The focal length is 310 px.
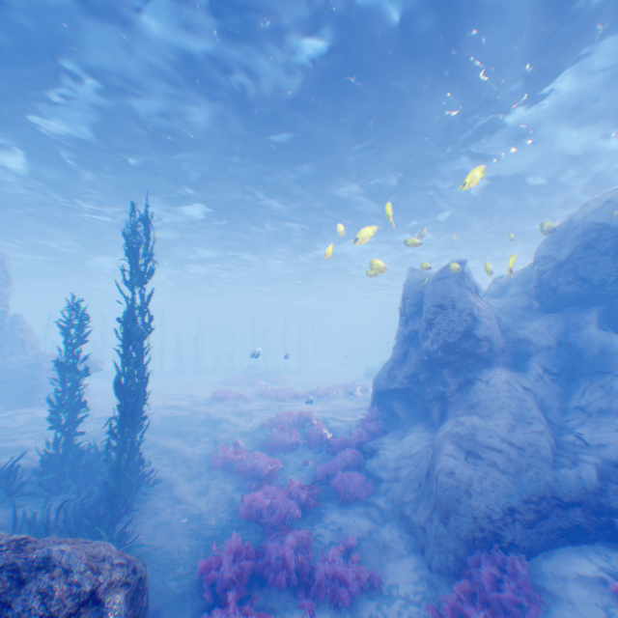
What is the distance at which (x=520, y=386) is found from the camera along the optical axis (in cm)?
890

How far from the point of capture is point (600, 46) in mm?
9711

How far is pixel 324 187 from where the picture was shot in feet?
59.6

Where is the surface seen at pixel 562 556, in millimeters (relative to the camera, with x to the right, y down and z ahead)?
(5396, 5273, 6578)

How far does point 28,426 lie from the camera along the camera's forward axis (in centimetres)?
1377

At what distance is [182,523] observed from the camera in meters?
8.58

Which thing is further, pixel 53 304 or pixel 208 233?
pixel 53 304

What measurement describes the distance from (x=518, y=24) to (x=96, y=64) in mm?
13235

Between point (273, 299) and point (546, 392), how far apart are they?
5226cm

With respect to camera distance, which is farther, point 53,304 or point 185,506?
point 53,304

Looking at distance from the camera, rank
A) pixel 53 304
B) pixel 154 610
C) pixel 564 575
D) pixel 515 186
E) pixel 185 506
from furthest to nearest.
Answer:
pixel 53 304 → pixel 515 186 → pixel 185 506 → pixel 564 575 → pixel 154 610

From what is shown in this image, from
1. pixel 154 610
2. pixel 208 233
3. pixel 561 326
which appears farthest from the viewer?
pixel 208 233

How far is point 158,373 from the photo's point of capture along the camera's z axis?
134 feet

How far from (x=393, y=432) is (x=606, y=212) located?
980 centimetres

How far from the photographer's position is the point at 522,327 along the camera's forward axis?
10.7 meters

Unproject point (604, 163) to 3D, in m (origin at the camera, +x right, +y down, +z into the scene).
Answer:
(15.21, -7.47, 15.88)

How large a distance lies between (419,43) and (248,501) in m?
14.7

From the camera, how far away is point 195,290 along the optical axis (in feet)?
162

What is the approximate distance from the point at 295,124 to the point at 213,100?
10.9 feet

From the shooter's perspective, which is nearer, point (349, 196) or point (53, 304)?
point (349, 196)

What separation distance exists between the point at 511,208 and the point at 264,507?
22.9m

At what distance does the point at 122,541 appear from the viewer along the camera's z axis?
774cm

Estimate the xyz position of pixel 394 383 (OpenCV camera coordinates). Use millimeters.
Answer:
(3347, 2931, 12102)
